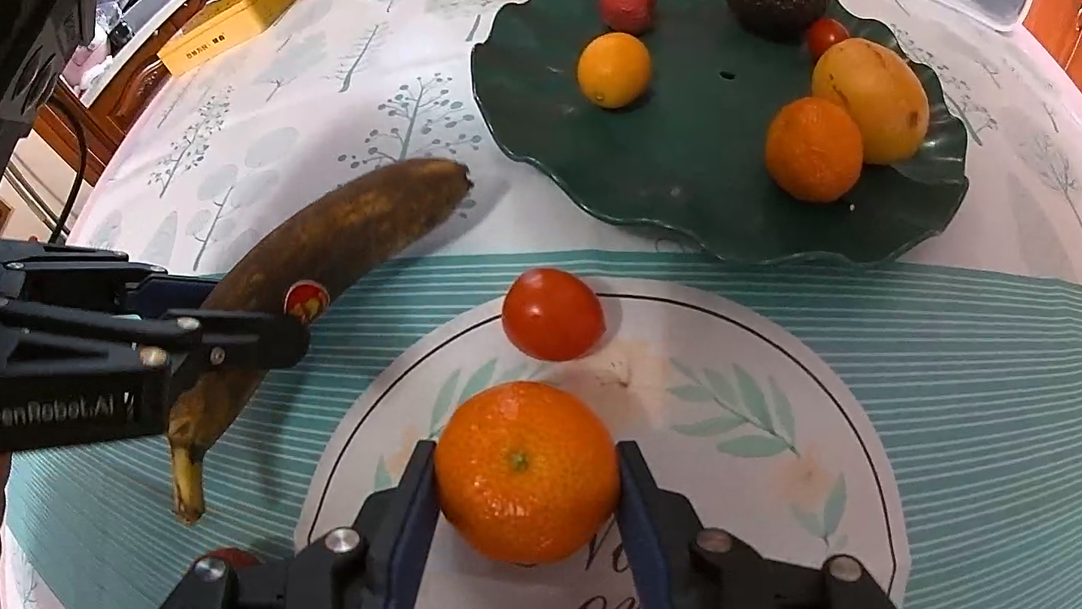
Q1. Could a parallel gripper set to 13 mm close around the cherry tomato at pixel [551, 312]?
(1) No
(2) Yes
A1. (1) No

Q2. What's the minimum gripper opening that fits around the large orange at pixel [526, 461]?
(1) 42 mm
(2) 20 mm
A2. (1) 42 mm

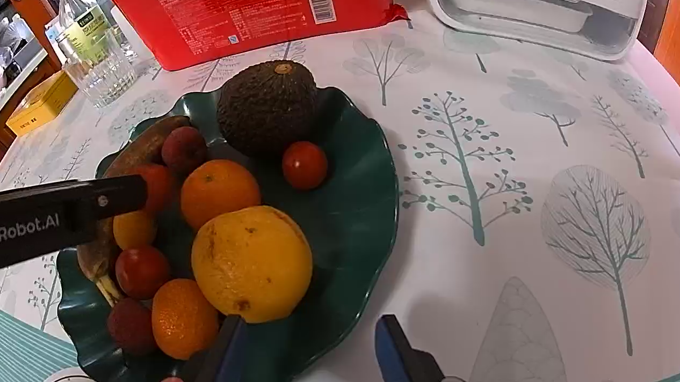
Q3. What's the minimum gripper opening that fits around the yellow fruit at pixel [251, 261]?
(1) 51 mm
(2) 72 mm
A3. (1) 51 mm

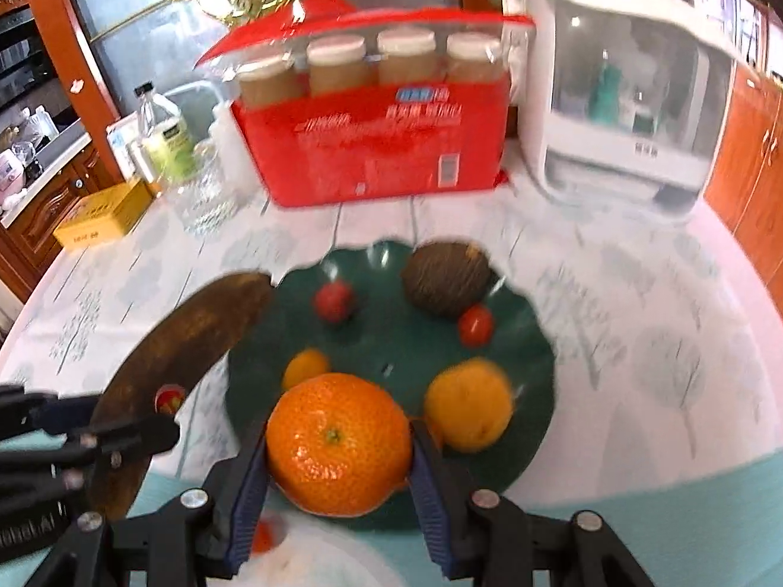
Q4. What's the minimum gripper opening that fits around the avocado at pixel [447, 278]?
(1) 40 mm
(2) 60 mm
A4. (2) 60 mm

